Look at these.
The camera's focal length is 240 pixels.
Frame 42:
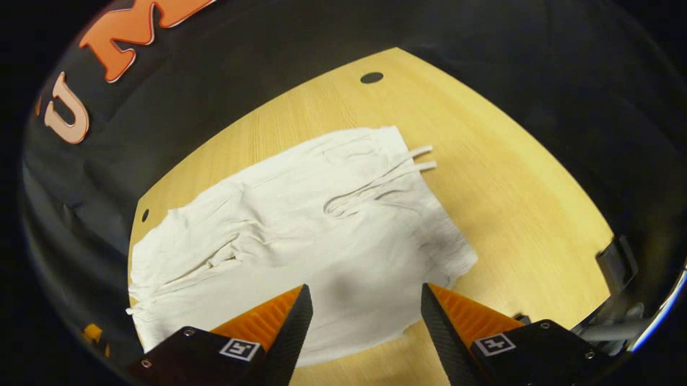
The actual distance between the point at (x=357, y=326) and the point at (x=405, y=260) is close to 100mm.
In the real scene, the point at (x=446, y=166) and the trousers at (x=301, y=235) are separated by 223mm, point to point.
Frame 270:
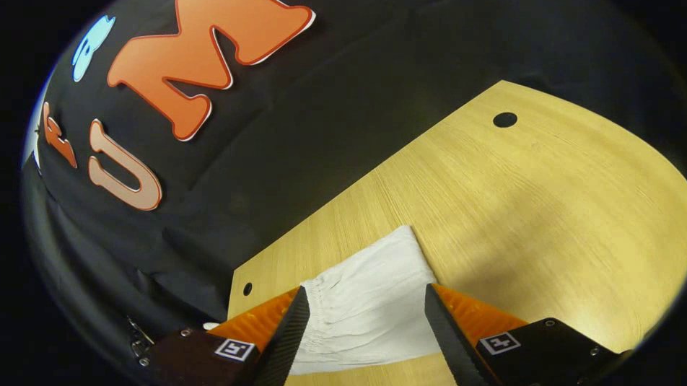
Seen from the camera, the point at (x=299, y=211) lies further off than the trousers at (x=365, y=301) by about 299mm.
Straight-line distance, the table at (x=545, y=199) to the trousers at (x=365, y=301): 302mm.
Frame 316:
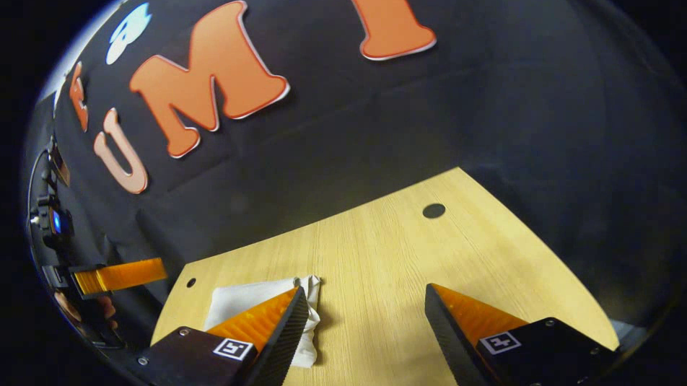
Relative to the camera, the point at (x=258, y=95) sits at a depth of 399mm.
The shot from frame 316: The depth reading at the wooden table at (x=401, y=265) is 391mm.
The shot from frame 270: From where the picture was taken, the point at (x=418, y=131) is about 484mm away.
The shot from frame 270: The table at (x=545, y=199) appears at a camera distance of 225mm.
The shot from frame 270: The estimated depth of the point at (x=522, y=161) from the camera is 286mm.
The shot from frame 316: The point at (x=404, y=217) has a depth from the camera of 508mm.
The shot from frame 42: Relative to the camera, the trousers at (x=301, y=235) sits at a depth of 301mm.
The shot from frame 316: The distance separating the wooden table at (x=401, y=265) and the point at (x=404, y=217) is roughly 148mm.
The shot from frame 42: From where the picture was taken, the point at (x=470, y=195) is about 256mm away.
